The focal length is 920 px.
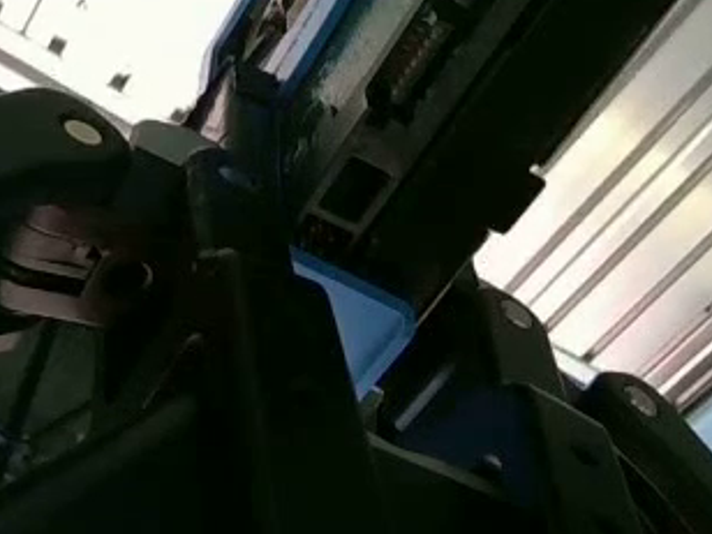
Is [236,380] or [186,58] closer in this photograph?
[236,380]

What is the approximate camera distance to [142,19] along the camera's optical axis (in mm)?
497

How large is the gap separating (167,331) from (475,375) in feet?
0.137

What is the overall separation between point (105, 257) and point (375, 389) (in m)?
0.046

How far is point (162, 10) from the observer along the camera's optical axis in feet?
1.621

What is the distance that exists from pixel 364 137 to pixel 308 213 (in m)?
0.013

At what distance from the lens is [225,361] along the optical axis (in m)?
0.089

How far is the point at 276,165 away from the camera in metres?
0.136

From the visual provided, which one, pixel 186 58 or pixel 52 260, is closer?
pixel 52 260

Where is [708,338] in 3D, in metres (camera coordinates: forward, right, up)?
(0.635, 0.233, -0.047)

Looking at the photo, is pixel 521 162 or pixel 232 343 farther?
pixel 521 162

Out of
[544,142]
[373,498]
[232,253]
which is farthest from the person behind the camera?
[544,142]

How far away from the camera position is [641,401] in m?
0.132

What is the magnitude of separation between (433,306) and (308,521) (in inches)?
2.49

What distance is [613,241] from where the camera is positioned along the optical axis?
590mm

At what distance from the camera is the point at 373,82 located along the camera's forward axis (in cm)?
12.0

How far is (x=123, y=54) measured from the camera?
0.507m

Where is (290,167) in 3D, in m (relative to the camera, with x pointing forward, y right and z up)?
(0.135, -0.010, 0.015)

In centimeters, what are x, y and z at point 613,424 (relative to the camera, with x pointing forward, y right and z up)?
(12.7, 3.4, -2.1)

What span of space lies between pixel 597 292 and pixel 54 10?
0.379 meters

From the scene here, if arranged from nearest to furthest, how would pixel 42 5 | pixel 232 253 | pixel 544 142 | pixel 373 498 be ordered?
pixel 373 498 < pixel 232 253 < pixel 544 142 < pixel 42 5

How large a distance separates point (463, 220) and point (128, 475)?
0.064 metres

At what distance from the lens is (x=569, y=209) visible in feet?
1.890
